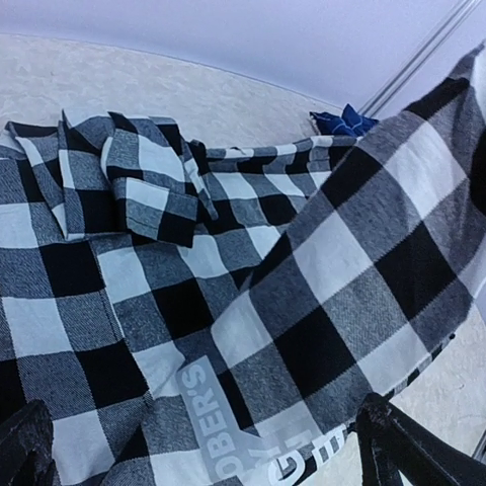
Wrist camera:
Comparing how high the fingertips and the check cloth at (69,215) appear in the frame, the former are lower.
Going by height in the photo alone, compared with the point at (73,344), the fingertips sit lower.
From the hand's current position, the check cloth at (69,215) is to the left.
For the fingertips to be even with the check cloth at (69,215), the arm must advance 16.8 cm.
